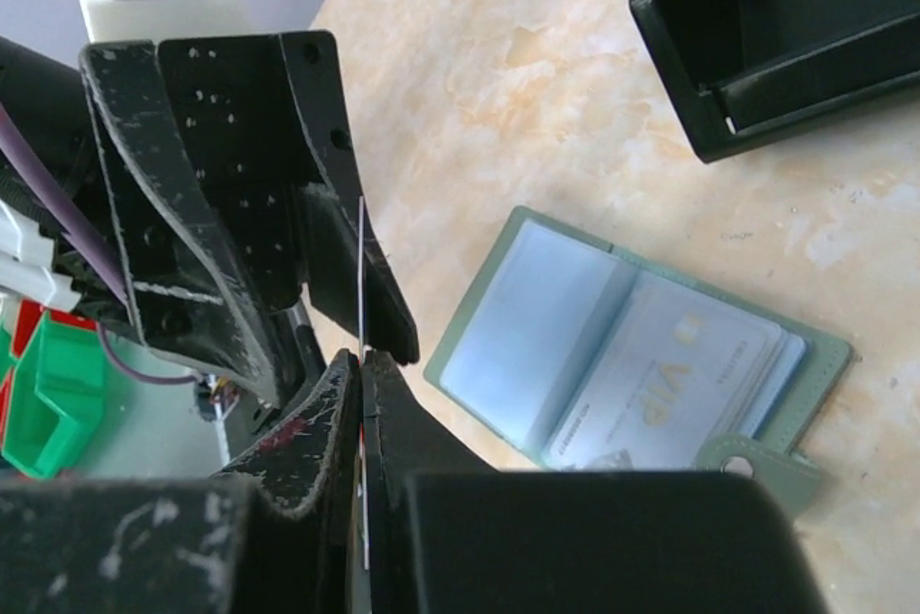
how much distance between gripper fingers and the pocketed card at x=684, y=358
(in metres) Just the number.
0.148
